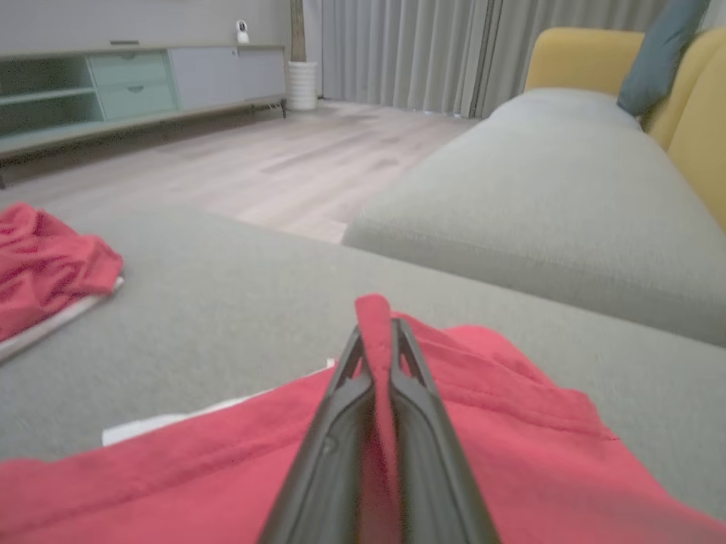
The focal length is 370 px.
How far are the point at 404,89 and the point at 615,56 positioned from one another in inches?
74.02

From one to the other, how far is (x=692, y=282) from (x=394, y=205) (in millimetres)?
382

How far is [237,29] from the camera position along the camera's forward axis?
2.850 m

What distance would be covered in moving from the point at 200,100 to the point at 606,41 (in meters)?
2.347

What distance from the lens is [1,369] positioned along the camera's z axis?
0.741 feet

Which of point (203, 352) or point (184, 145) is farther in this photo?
point (184, 145)

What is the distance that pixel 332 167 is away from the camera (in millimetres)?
1933

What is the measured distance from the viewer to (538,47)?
2.331m

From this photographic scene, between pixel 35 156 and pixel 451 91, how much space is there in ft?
9.878

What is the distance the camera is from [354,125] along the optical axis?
114.63 inches

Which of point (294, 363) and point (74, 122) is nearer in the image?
point (294, 363)

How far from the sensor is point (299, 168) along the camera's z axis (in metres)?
1.895

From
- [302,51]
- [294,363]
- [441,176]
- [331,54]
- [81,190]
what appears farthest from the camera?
[331,54]

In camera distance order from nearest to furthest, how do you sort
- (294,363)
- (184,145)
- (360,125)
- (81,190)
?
1. (294,363)
2. (81,190)
3. (184,145)
4. (360,125)

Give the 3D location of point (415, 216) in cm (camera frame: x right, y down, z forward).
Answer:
(7.4, -7.8, 53.1)

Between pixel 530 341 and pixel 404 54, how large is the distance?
12.336ft

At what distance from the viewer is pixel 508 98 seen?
3190 mm

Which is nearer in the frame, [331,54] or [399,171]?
[399,171]

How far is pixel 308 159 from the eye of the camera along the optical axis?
2048 millimetres

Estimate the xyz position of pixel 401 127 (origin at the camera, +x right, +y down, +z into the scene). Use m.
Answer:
(0.293, -1.078, 2.863)

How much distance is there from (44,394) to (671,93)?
1726 mm

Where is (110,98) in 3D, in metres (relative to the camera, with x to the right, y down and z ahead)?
(-1.234, -0.846, 1.897)

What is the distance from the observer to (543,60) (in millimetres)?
2315
